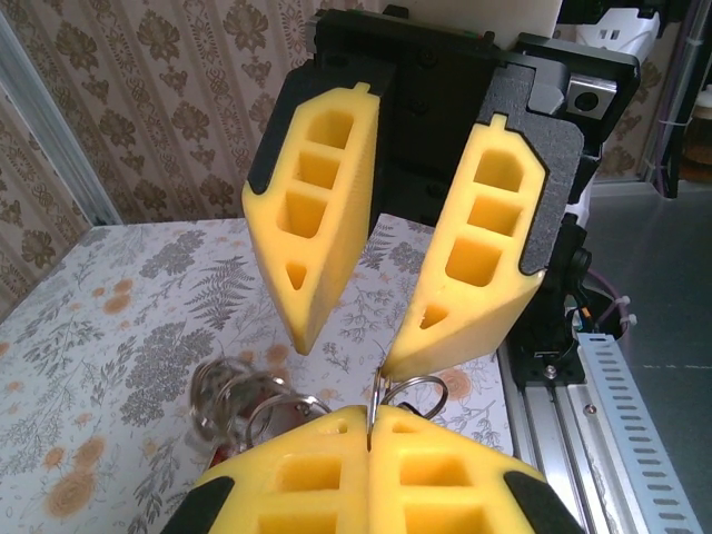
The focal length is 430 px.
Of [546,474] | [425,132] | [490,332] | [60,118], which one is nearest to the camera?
[490,332]

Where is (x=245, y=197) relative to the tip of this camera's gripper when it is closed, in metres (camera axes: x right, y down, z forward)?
(-0.030, -0.051, 0.011)

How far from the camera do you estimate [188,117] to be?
737mm

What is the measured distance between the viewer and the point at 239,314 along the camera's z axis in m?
0.59

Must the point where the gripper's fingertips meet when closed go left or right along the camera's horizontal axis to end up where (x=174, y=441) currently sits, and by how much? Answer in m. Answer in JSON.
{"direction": "left", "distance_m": 0.199}

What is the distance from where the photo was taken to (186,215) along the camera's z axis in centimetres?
87.8

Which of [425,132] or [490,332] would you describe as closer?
[490,332]

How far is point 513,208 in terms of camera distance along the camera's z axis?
0.10m

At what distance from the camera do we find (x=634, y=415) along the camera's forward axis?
0.42 metres

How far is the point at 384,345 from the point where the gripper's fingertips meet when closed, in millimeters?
432

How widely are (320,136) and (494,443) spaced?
0.39 meters

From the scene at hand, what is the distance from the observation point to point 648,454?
38.7cm

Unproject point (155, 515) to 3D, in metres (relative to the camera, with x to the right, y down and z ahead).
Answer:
(-0.190, 0.231, 0.399)

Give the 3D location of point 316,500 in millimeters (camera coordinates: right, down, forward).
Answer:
(-6, 32, 59)

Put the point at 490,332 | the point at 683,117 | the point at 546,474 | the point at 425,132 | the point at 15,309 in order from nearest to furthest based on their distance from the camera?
the point at 490,332 → the point at 425,132 → the point at 546,474 → the point at 683,117 → the point at 15,309

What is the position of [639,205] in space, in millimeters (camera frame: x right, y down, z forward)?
(435, -97, 669)

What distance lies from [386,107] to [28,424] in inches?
23.02

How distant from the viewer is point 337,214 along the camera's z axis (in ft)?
0.34

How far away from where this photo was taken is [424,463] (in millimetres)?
72

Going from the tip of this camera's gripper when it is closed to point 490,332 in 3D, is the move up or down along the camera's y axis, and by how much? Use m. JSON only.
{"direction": "up", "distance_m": 0.019}

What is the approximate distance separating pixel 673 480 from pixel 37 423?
654mm

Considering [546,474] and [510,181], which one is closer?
[510,181]

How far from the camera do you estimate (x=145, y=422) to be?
18.81 inches

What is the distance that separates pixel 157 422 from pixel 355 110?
478 mm

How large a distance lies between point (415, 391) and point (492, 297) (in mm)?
396

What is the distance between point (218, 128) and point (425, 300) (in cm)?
74.3

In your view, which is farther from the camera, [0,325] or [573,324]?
[0,325]
